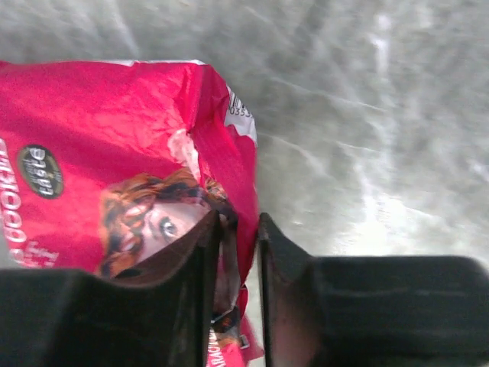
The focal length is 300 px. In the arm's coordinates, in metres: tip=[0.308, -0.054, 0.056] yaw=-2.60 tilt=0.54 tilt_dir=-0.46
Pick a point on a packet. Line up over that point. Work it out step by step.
Packet: pixel (99, 129)
Going straight down, the gripper lands at: (244, 215)
Error right in the image ≈ -0.078 m
Error up in the image ≈ 0.037 m
Image right, in the arm's axes = (cos(yaw), sin(yaw)) = (cos(-2.60), sin(-2.60)) = (-0.857, -0.516)
Image up, in the arm's axes = (-sin(yaw), cos(yaw)) = (0.516, -0.857)
Move = error right × image right + error up × image up = -0.078 × (-0.857, -0.516) + 0.037 × (0.516, -0.857) = (0.086, 0.009) m
Target = tip + move = (0.308, -0.054) + (0.086, 0.009) = (0.394, -0.045) m
Distance to move = √(0.086² + 0.009²) = 0.086 m
Lined up before moving (within 0.02 m)? 0.086 ≥ 0.02, so no
